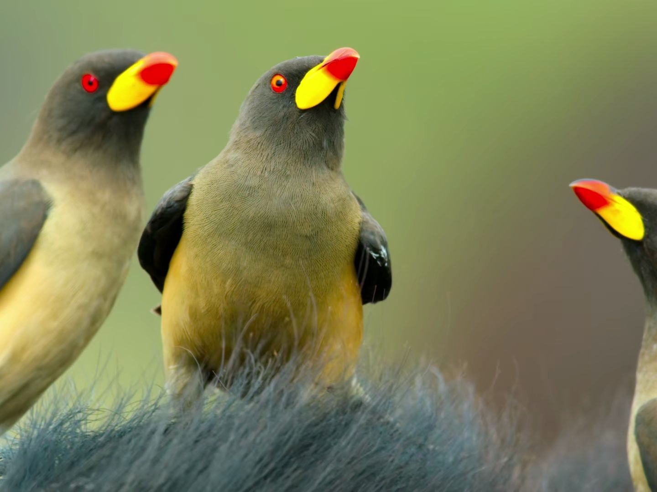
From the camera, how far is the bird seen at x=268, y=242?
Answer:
51.1 centimeters.
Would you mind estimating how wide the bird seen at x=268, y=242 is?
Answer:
9.1 centimeters.
